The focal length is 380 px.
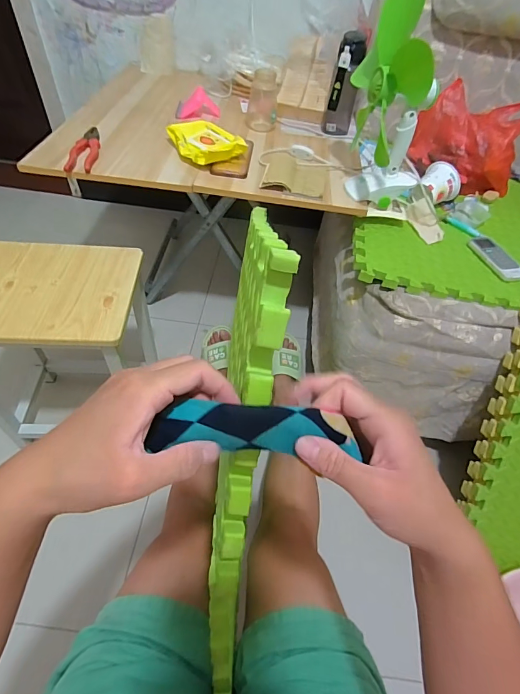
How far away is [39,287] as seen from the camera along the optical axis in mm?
666

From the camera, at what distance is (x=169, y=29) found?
1.144 meters

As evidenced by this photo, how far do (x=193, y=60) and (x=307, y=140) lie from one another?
57.3 centimetres

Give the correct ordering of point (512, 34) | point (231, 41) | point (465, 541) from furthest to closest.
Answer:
point (231, 41)
point (512, 34)
point (465, 541)

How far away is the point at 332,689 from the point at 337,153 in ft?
3.295

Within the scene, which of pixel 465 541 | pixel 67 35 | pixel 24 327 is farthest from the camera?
pixel 67 35

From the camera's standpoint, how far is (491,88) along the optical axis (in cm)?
100.3

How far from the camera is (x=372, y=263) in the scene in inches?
29.10

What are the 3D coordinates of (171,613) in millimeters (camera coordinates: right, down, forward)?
(-110, 332, 476)

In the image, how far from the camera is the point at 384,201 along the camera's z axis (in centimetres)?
80.1

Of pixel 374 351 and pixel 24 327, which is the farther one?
pixel 374 351

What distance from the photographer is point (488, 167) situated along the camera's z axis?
37.71 inches

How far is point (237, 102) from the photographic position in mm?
1045

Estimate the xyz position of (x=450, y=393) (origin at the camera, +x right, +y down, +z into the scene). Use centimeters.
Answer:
(40.8, 10.0, 81.8)

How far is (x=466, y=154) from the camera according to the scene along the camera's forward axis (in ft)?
3.103

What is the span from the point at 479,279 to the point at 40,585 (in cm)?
107.9

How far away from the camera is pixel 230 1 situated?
43.81 inches

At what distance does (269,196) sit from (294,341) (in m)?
0.416

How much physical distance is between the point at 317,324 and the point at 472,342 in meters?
0.465

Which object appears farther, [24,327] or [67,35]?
[67,35]

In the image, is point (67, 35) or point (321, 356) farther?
point (67, 35)

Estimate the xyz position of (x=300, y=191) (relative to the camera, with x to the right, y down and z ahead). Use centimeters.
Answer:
(8.3, -31.4, 77.0)

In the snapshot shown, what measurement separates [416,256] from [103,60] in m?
1.197
